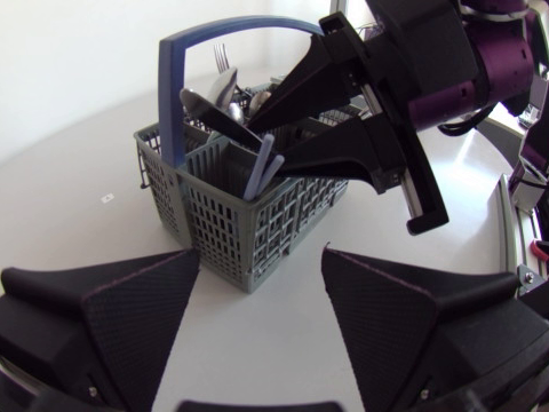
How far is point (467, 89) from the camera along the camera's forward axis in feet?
0.331

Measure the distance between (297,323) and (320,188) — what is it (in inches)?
4.88

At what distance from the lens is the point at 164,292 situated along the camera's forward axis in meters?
0.074

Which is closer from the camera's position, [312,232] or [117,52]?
[312,232]

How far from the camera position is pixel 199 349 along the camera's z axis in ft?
0.618

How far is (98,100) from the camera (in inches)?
20.81

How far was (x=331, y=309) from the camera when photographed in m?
0.226

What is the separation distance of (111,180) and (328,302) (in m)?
0.346

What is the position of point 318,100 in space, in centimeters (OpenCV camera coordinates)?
(3.0, -7.1, 16.3)

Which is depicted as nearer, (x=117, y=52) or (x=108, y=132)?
(x=108, y=132)

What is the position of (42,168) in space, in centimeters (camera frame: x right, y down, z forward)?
(-44.7, -6.2, 35.0)

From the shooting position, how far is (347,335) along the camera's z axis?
0.279 feet

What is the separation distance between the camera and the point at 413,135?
118 millimetres

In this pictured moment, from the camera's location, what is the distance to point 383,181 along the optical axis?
0.409 ft

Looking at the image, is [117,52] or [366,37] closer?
[117,52]

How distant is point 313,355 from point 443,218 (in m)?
0.154

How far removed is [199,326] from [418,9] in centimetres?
25.5

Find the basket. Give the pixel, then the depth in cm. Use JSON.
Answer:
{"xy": [237, 223], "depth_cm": 16.8}
